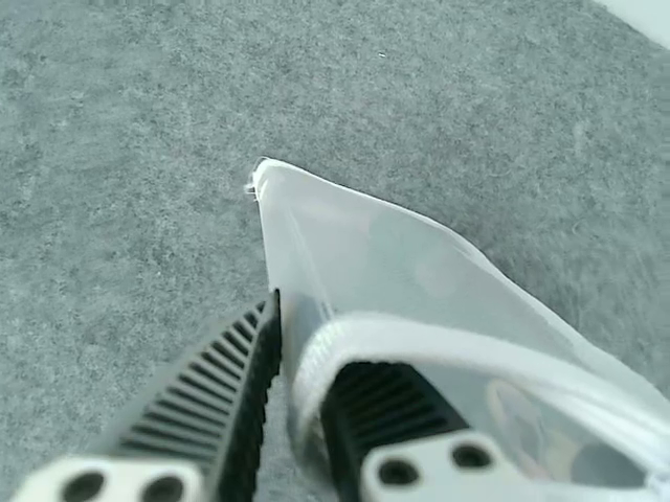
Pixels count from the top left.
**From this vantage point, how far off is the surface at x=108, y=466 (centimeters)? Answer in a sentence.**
From the viewpoint of this photo, the surface at x=108, y=466 is 7.3 centimeters away.

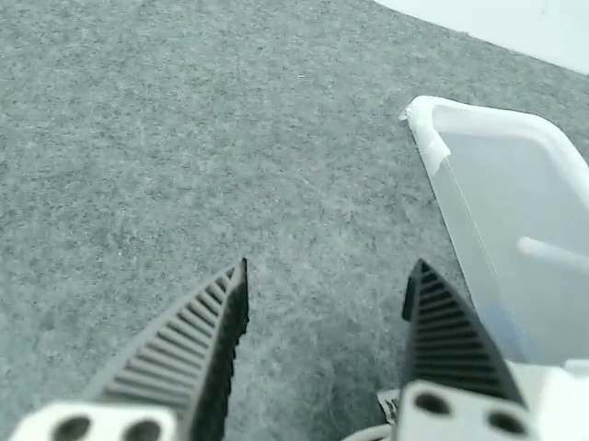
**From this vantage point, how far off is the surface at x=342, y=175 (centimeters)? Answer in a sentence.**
From the viewpoint of this photo, the surface at x=342, y=175 is 27.4 centimeters away.

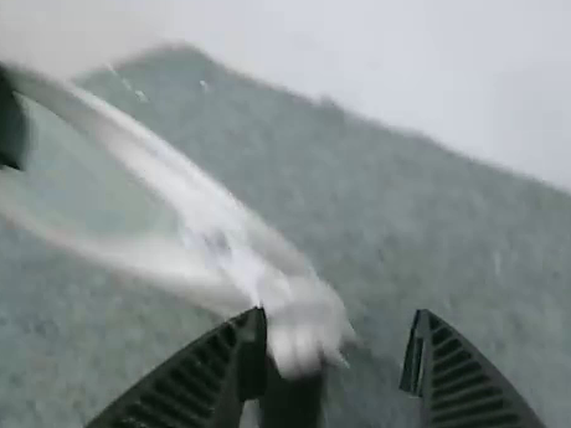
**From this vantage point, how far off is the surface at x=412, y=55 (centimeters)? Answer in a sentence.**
From the viewpoint of this photo, the surface at x=412, y=55 is 45.3 centimeters away.

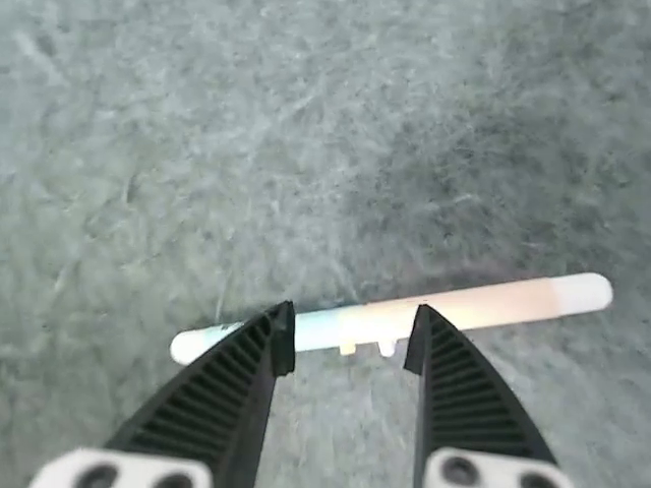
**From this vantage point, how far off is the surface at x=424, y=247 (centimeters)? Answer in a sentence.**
From the viewpoint of this photo, the surface at x=424, y=247 is 15.4 centimeters away.

